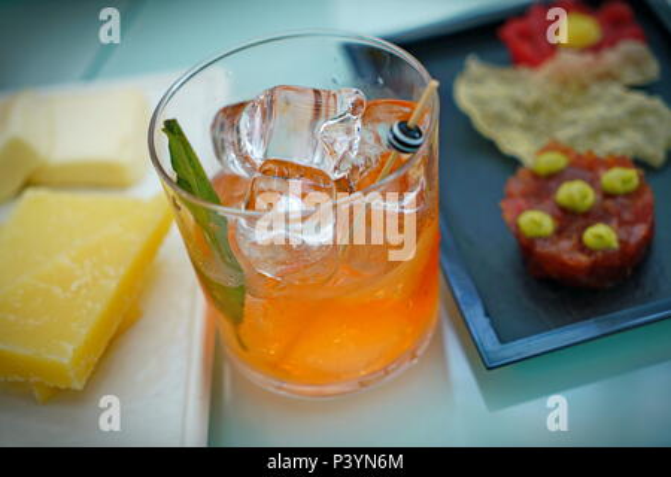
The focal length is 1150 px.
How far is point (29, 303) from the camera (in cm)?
36.2
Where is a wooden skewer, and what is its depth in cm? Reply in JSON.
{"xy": [410, 124], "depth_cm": 31.6}
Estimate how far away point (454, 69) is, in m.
0.469
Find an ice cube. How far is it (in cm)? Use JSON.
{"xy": [291, 130], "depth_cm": 33.9}
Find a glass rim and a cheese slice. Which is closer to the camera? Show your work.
Glass rim: at (270, 40), depth ≈ 34.9 cm
Cheese slice: at (96, 139), depth ≈ 43.0 cm
Depths: 34.9 < 43.0
Closer: glass rim
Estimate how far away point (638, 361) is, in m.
0.364
